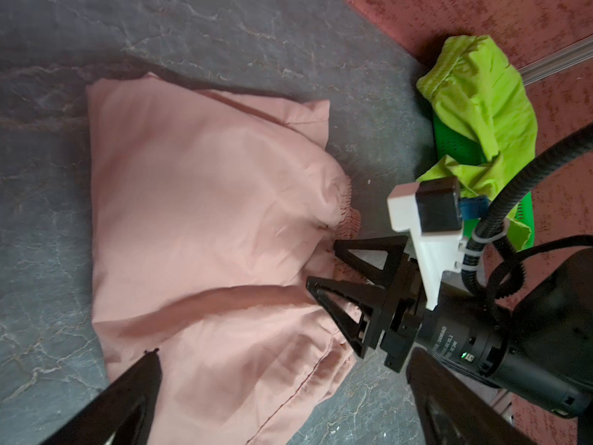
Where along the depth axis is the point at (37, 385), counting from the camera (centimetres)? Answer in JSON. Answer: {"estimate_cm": 16.0}
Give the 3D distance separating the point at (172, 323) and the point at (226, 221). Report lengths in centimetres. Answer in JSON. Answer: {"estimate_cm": 8.4}
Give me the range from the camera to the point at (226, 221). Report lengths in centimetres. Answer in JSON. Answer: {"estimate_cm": 21.5}
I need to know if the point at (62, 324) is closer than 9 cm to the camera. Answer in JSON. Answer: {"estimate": false}
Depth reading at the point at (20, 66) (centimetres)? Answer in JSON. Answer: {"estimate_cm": 17.0}
